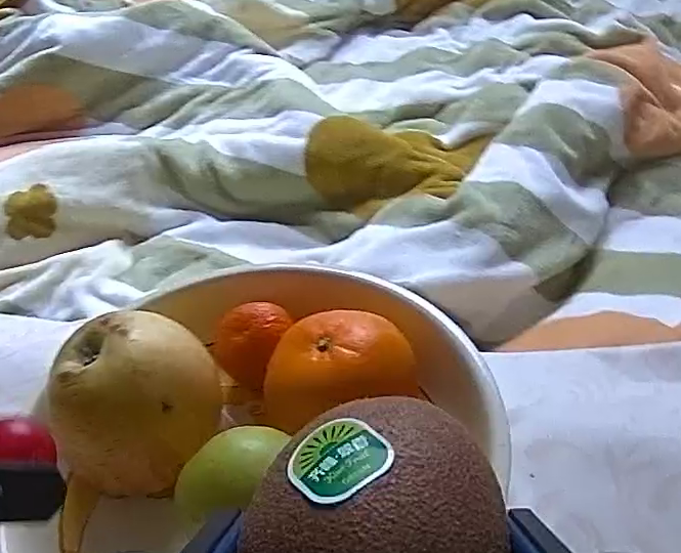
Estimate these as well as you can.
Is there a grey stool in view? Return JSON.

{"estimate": false}

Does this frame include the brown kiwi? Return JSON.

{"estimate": true}

